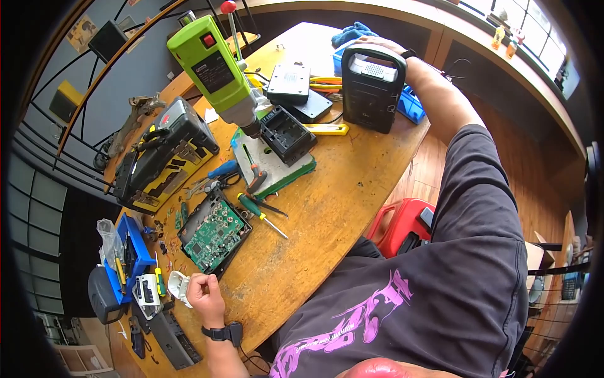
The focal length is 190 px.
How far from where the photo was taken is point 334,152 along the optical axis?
19.15 inches

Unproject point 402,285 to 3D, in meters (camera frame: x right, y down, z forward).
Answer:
(0.157, 0.148, 0.251)

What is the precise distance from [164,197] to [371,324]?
654mm

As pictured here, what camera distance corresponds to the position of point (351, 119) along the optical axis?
48.4 centimetres

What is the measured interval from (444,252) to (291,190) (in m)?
0.36

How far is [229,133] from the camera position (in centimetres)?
56.5

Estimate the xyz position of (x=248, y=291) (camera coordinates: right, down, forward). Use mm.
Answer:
(-138, 247, 421)

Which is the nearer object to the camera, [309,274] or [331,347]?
[331,347]

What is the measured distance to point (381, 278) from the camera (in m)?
0.35

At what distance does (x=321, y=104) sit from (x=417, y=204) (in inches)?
20.71

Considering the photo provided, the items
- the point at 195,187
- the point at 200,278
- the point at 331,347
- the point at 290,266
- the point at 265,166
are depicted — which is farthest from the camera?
the point at 195,187

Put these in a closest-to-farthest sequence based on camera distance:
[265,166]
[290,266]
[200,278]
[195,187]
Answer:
[200,278] → [290,266] → [265,166] → [195,187]

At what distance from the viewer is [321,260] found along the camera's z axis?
16.53 inches

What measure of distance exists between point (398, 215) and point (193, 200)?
0.74 m

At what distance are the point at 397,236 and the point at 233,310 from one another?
59.7 cm

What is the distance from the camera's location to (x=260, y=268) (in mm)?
433

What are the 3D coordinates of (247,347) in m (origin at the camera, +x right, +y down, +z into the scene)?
(-0.148, 0.411, 0.370)

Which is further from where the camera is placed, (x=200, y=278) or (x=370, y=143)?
(x=370, y=143)

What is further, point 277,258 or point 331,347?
point 277,258

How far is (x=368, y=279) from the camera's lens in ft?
1.24

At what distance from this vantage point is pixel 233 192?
1.647 ft

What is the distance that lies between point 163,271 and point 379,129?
0.79 m

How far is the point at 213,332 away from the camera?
1.100 ft
